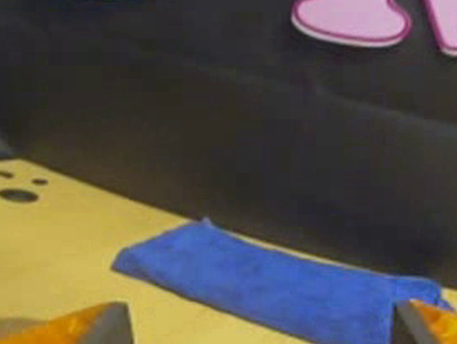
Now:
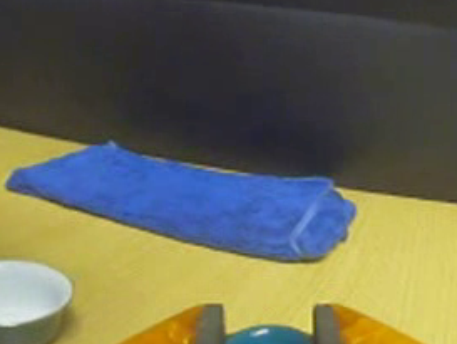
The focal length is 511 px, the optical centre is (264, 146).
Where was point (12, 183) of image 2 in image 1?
[120, 265]
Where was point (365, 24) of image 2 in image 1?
out of view
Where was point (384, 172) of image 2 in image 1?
out of view
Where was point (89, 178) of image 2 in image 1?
[203, 266]
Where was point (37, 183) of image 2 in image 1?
[150, 268]
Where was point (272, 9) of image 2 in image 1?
[424, 119]
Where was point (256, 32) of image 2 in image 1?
[403, 139]
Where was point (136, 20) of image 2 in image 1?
[273, 103]
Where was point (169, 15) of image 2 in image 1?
[313, 106]
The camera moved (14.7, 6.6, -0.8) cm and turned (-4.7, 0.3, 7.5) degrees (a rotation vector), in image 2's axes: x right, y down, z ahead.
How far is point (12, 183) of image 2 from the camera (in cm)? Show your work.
Match in image 1: (120, 265)
Lens distortion: too large to triangulate
Depth ≈ 50.5 cm
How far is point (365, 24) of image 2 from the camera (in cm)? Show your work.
Match in image 1: out of view, so can't triangulate
Depth ≈ 48.7 cm
